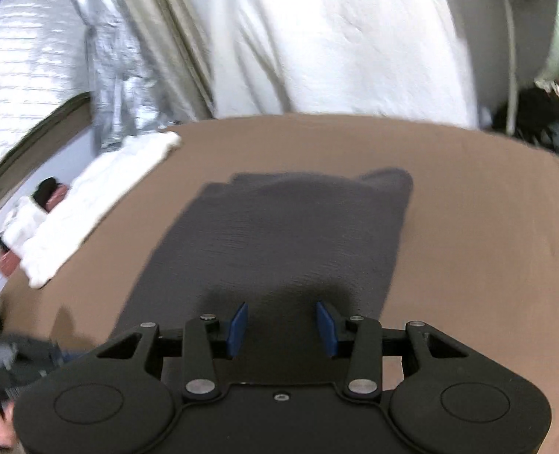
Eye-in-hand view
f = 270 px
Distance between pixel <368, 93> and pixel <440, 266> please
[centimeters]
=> Just about 54.0 cm.
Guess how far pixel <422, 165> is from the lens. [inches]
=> 12.6 in from the camera.
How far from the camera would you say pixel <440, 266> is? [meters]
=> The depth is 0.216 m.
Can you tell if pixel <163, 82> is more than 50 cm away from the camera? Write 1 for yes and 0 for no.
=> 1
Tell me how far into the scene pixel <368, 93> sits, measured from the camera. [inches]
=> About 23.7 in from the camera.
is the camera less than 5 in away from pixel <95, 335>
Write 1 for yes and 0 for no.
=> 0
